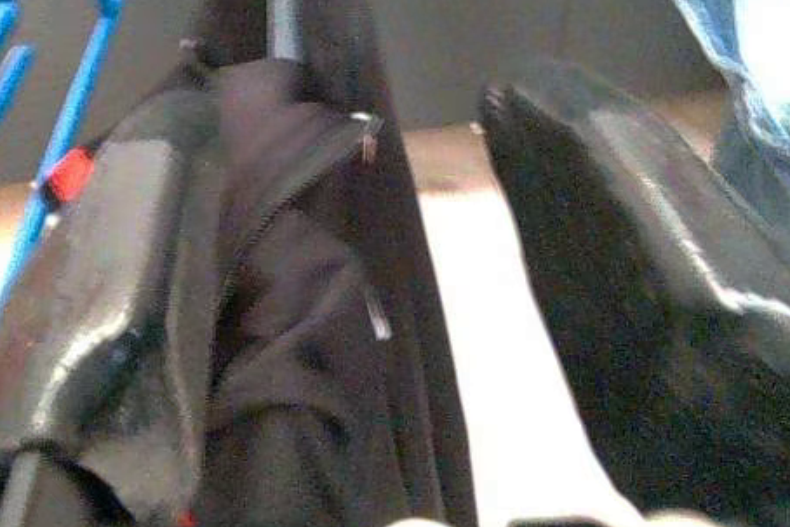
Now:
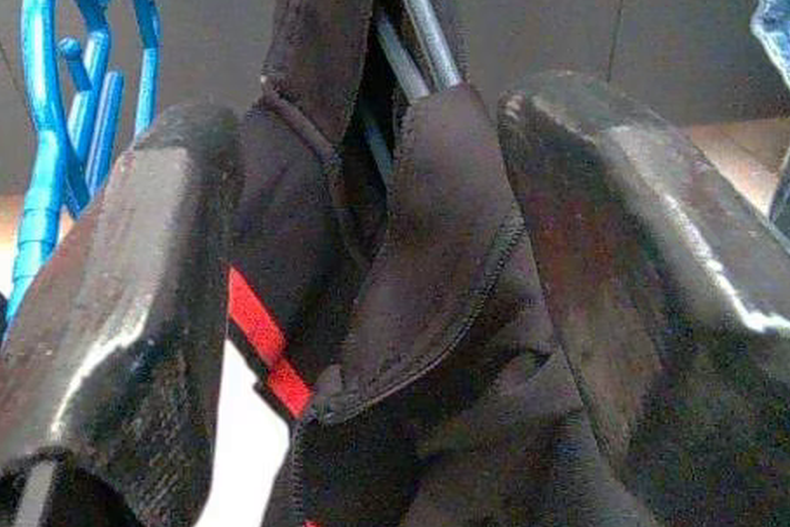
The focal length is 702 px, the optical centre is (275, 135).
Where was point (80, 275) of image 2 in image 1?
on the gripper
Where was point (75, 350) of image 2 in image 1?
on the gripper
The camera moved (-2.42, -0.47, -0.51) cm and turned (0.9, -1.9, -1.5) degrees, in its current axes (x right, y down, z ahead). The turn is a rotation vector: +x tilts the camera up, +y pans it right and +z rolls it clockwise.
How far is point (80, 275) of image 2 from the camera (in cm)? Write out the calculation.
In image 1: it moves with the camera, so can't triangulate
Depth ≈ 6.3 cm
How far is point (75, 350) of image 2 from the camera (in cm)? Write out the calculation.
In image 1: it moves with the camera, so can't triangulate
Depth ≈ 5.7 cm
